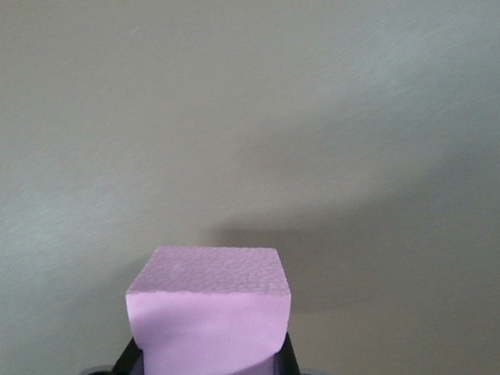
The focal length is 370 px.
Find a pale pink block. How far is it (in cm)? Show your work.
Pixel: (209, 307)
Edges: (137, 343), (280, 345)
Size in the image = √((280 - 137)² + (345 - 343)²) = 143 px
Actual size ≈ 5.3 cm
Depth = focal length · actual size / size in the image = 370 · 5.3 / 143 = 13.7 cm
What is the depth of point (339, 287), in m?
0.243
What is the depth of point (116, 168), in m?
0.234
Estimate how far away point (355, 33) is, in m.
0.225
